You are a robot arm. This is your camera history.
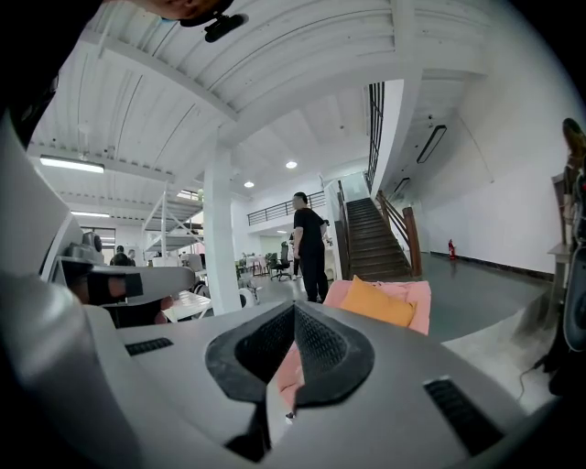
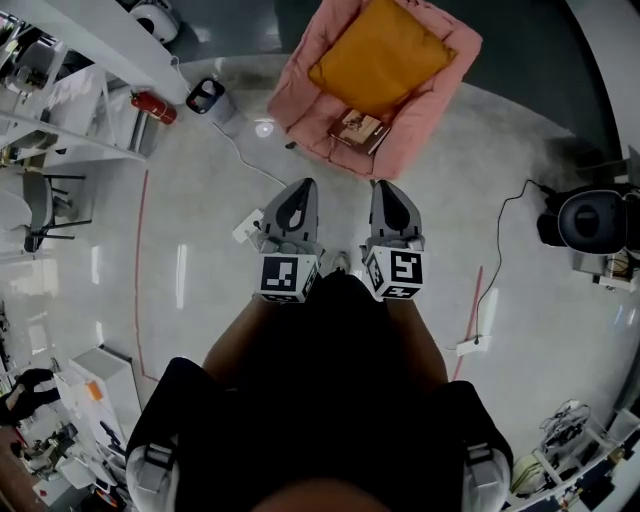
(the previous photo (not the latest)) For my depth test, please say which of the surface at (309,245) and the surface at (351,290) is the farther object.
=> The surface at (309,245) is the farther one.
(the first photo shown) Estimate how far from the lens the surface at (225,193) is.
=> 1.5 m.
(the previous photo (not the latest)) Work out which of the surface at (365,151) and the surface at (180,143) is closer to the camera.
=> The surface at (180,143) is closer.
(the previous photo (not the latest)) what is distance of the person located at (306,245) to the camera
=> About 1.8 m.
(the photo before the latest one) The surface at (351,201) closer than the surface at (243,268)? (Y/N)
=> N
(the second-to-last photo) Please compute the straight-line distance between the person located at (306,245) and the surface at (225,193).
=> Estimated: 1.2 m.
